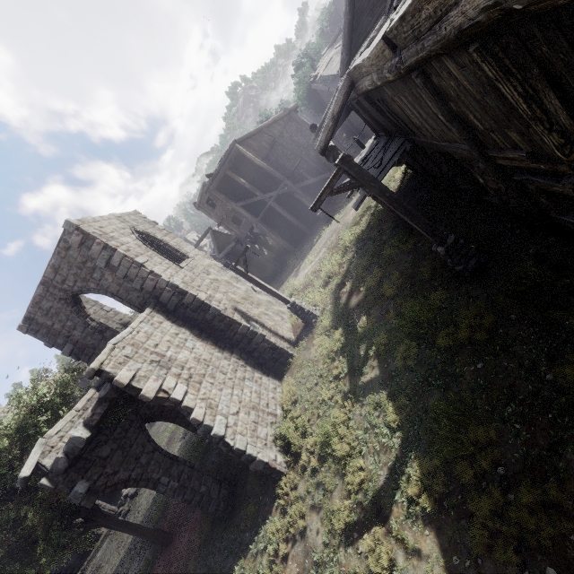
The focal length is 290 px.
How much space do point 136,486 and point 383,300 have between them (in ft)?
35.6

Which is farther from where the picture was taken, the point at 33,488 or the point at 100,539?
the point at 100,539

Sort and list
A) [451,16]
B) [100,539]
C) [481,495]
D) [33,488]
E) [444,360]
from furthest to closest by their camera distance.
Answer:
1. [100,539]
2. [33,488]
3. [444,360]
4. [481,495]
5. [451,16]

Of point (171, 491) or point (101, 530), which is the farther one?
point (101, 530)

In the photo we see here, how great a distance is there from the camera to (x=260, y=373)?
13.4m

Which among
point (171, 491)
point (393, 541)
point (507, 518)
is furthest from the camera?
point (171, 491)

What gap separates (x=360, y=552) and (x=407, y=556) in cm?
136

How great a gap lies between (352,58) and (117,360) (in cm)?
1532

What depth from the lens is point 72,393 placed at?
535 inches

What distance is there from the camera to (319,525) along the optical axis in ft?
24.9

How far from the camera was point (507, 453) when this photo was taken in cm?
494

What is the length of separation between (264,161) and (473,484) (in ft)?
91.6

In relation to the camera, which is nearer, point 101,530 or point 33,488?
point 33,488

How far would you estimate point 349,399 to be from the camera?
9.20m

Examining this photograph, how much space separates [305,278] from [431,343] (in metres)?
13.2

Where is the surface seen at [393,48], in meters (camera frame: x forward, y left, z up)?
(5.38, -1.99, 4.46)

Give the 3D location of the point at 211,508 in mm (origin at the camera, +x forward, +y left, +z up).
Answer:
(10398, 2746, -8043)

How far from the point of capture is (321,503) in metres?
7.95

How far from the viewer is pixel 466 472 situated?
16.9 feet

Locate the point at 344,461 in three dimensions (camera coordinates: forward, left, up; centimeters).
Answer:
(797, -161, -484)

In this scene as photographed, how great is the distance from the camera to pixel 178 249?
16203 millimetres

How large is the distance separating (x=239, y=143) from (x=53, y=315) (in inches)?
842

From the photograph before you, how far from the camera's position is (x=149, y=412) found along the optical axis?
11.9 metres
